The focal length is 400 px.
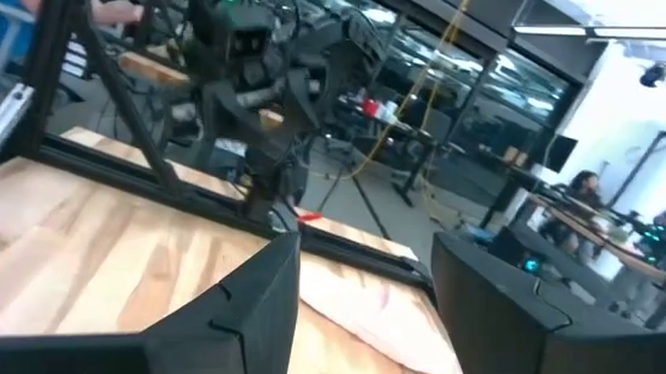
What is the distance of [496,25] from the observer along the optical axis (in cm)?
460.2

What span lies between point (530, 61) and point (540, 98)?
0.465 m

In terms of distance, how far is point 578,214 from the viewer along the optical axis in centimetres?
355.8

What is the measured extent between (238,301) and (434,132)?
16.605ft

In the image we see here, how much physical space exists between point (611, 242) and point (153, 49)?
3307 millimetres

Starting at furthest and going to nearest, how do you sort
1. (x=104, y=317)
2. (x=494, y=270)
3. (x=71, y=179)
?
(x=71, y=179) → (x=104, y=317) → (x=494, y=270)

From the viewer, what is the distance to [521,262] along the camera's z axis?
3461 mm

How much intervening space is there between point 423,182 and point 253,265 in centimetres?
507.8

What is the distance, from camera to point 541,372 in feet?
0.203

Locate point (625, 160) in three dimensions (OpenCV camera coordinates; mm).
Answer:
(3032, -273, 4058)

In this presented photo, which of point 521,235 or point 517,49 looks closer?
point 521,235

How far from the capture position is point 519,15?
4.536 meters

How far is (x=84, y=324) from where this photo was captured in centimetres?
38.6

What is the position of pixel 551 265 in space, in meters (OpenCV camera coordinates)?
(1.808, 0.650, 3.265)

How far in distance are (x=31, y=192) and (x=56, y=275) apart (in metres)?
0.174

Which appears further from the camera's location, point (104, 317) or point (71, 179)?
point (71, 179)

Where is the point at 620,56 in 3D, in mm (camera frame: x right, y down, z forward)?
(3301, -1495, 4468)

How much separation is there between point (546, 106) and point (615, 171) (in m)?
1.172

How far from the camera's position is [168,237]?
0.575 m

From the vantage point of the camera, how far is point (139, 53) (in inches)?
69.21

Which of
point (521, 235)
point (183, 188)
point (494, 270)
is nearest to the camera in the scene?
point (494, 270)

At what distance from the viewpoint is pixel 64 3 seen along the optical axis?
54.0 centimetres

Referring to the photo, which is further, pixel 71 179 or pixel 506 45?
pixel 506 45
